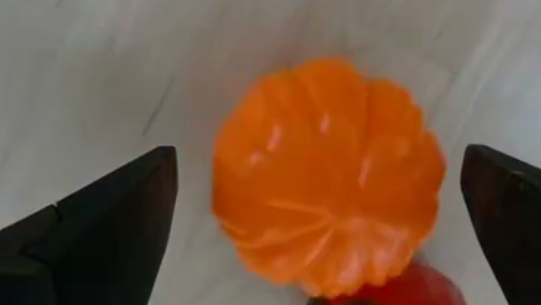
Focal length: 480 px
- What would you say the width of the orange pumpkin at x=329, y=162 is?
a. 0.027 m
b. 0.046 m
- b
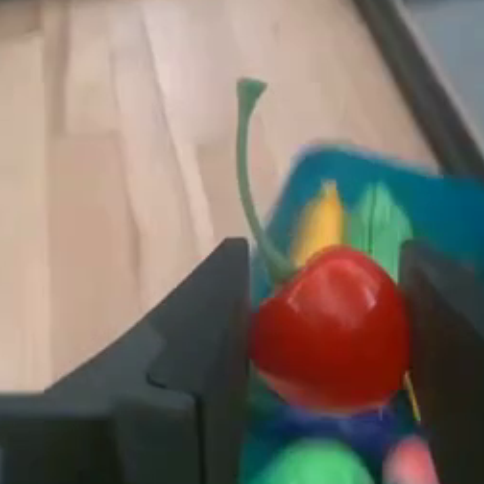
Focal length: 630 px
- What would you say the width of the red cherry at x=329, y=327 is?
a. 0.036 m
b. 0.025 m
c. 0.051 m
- b
